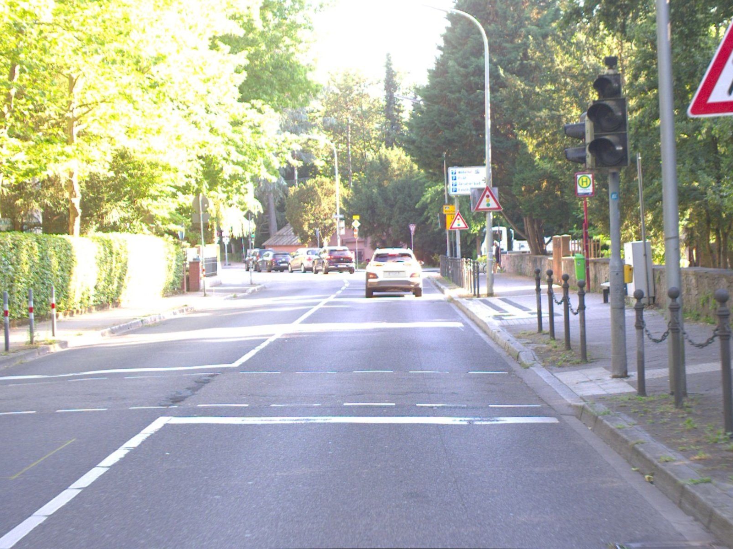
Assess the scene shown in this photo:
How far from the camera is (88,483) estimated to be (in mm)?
10413

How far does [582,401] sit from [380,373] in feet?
14.6

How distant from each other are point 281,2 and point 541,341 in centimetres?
4402

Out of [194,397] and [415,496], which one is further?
[194,397]

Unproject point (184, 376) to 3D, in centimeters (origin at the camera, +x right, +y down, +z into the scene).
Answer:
(-228, 127, 1971)

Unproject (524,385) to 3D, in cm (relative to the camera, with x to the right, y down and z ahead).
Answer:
(182, 127, 1807)

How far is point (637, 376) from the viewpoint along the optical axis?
17097 millimetres

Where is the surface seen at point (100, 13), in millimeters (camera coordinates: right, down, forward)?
(-6612, -6449, 39038)

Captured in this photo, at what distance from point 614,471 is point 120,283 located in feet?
106

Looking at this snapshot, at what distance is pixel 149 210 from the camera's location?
5558cm

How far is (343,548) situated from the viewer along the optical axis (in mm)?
8195

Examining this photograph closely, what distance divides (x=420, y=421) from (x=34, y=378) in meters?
8.18

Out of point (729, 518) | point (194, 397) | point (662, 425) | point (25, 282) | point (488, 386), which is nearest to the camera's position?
point (729, 518)

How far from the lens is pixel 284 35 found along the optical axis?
71.3m

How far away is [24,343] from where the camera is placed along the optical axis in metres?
27.5

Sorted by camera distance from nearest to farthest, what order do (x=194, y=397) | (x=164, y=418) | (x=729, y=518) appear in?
(x=729, y=518)
(x=164, y=418)
(x=194, y=397)

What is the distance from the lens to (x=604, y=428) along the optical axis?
13.5 m

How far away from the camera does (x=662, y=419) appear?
13.1m

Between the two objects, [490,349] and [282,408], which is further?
[490,349]

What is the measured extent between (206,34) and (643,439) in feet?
109

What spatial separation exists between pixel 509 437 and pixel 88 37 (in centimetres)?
2692

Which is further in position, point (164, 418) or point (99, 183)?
point (99, 183)

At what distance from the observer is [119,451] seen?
476 inches
